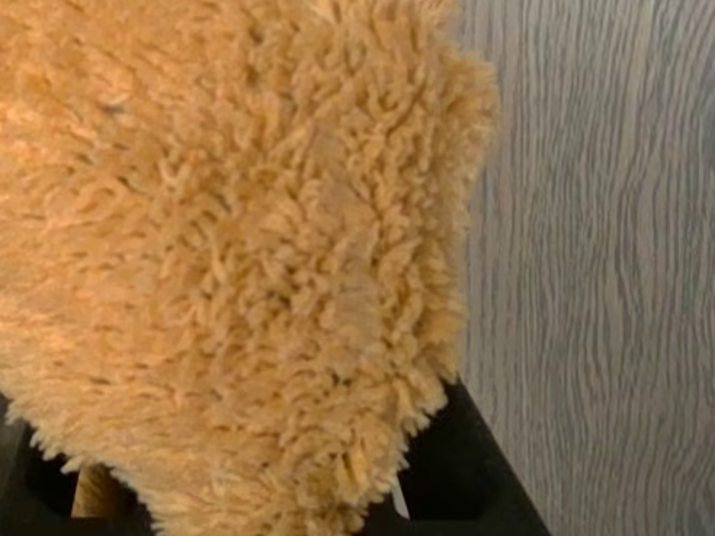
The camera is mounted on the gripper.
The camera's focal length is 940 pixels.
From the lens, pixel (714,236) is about 53 cm away.
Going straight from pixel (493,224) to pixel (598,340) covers 10 cm.
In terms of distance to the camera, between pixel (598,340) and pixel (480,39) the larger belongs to pixel (598,340).
